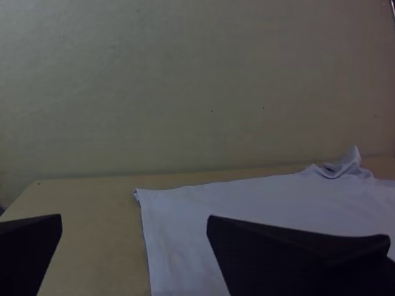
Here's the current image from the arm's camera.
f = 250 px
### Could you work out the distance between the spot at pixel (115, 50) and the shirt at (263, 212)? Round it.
45 centimeters

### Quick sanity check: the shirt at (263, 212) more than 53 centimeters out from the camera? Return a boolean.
false

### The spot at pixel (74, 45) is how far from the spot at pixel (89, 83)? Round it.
10 centimeters

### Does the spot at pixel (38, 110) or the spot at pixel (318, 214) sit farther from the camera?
the spot at pixel (38, 110)

